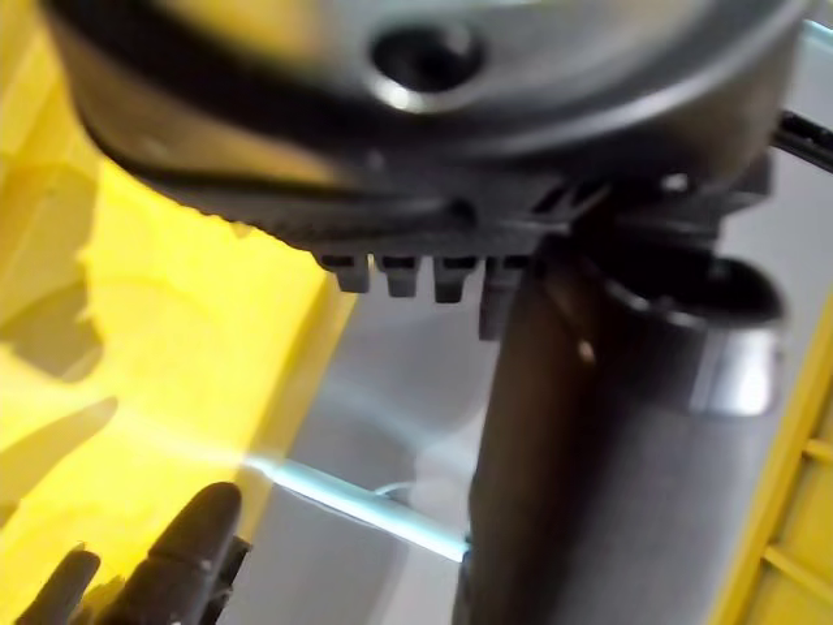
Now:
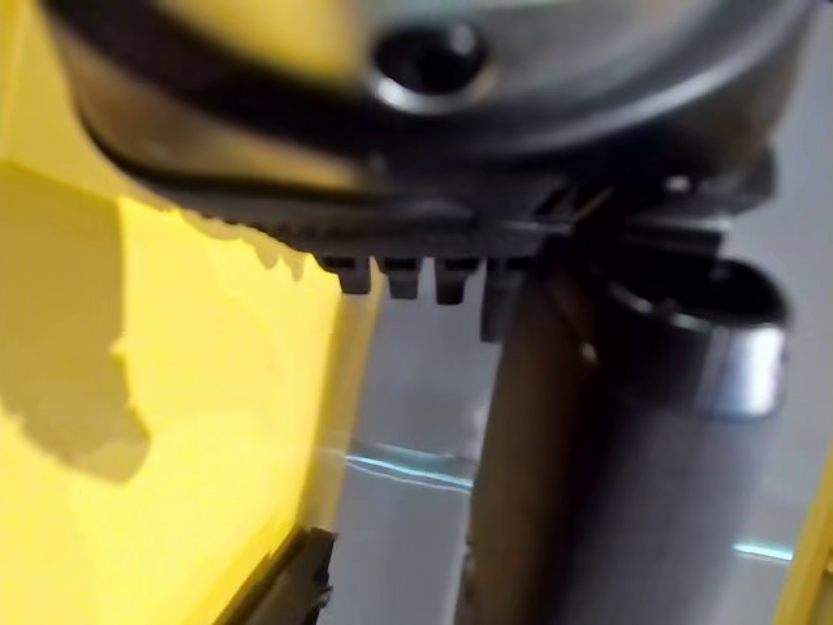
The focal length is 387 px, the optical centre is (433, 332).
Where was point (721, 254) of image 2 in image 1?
on the gripper
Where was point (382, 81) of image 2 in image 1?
moved
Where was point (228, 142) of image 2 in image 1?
on the gripper
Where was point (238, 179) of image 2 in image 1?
on the gripper
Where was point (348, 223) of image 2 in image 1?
on the gripper
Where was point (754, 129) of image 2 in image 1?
on the gripper
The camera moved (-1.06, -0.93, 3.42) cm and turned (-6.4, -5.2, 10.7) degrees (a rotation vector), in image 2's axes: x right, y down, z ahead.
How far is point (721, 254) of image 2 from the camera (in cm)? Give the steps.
In image 1: it moves with the camera, so can't triangulate
Depth ≈ 5.1 cm
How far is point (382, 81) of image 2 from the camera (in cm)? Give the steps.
In image 1: it moved, so can't triangulate
Depth ≈ 4.2 cm
